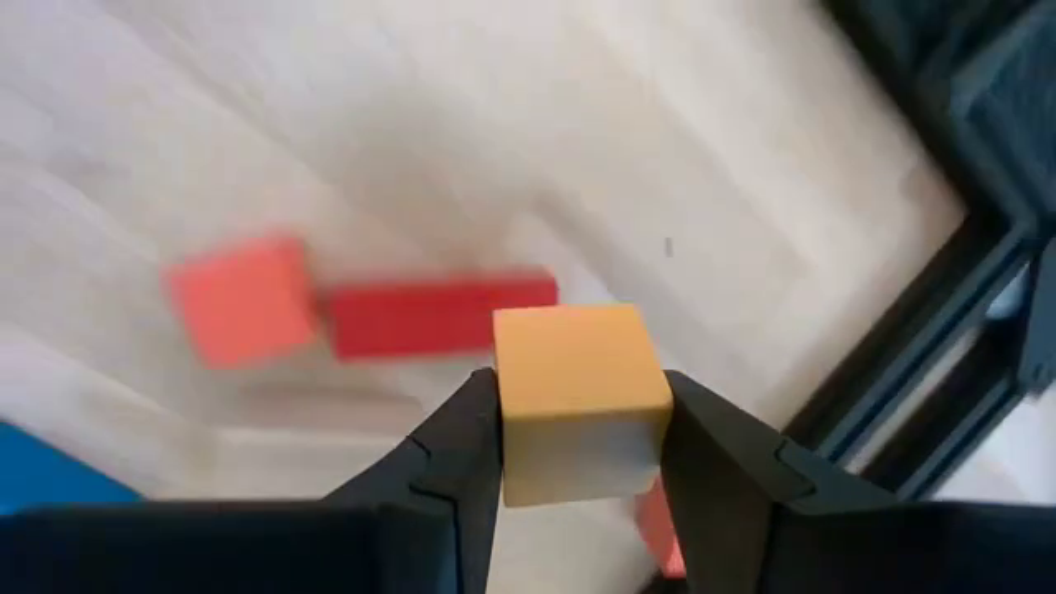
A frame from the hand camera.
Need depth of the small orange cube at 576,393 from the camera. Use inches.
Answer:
about 3.6 in
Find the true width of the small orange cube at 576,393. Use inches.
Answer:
about 1.1 in
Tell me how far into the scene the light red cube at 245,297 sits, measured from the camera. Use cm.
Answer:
about 14.9 cm
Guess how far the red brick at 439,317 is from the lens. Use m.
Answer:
about 0.177 m
